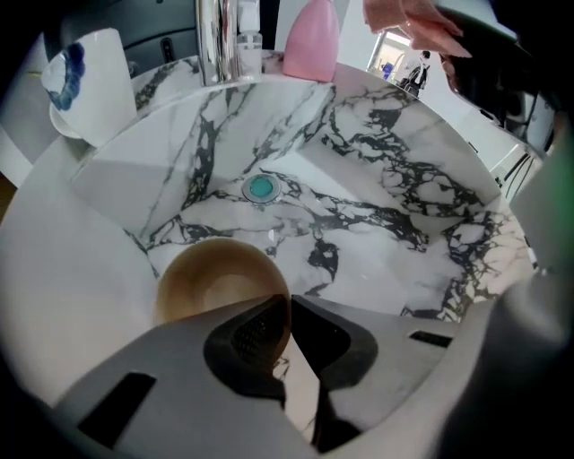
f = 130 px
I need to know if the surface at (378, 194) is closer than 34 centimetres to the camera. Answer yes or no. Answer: Yes.
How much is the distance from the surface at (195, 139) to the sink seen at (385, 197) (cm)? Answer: About 30.8 centimetres.
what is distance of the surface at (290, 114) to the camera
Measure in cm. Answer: About 17.0 centimetres.
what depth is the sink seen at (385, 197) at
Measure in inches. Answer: About 8.6 inches.
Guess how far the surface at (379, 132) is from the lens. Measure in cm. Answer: About 17.3 centimetres.
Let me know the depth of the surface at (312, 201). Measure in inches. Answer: About 7.8 inches.
